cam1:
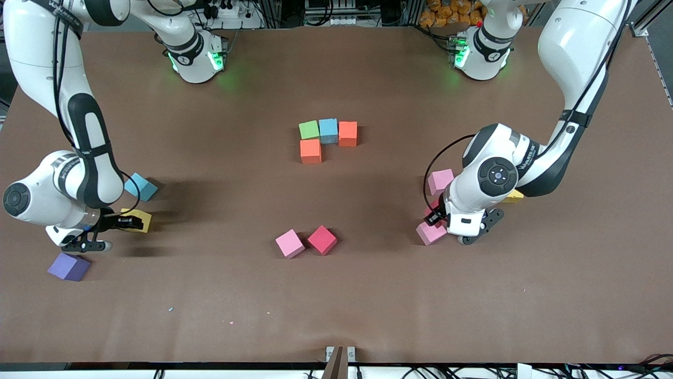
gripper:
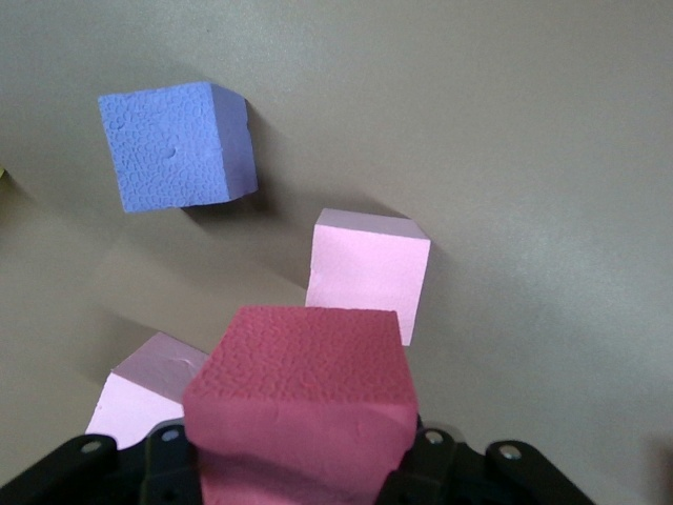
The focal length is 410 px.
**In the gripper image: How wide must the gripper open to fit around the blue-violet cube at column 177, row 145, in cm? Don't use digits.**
Eight centimetres.

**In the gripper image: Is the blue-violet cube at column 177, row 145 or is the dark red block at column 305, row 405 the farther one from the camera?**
The blue-violet cube.

